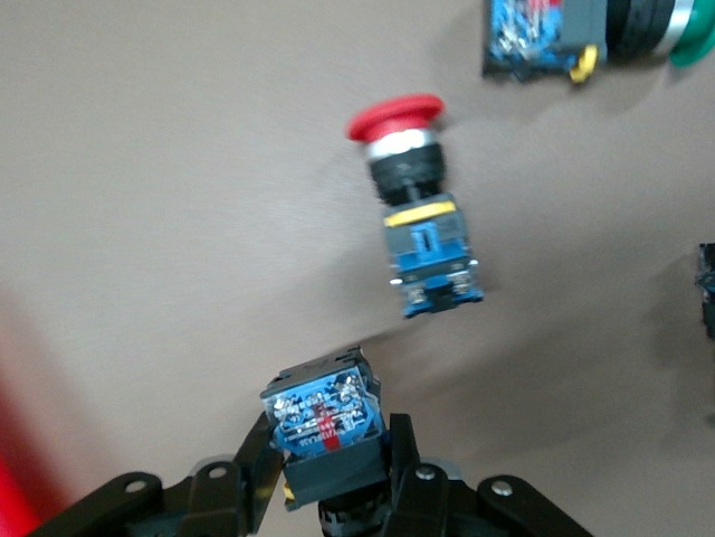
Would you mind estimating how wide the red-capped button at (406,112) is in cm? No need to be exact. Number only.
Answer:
1
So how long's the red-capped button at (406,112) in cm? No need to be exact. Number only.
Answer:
4
